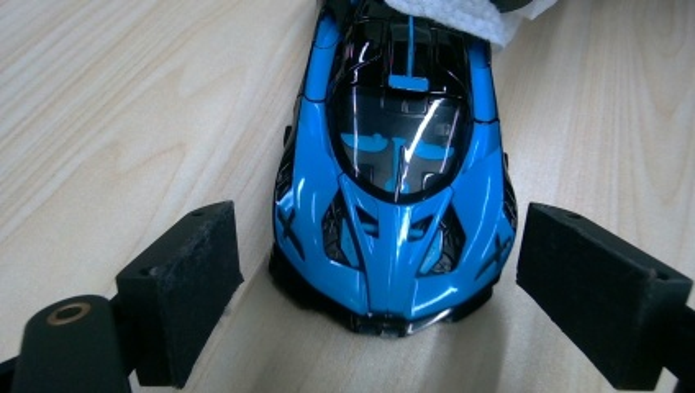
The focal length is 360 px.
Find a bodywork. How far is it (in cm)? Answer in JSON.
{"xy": [394, 215], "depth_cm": 9.7}
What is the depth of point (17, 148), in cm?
12.5
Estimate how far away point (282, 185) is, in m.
0.099
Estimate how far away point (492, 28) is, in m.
0.119
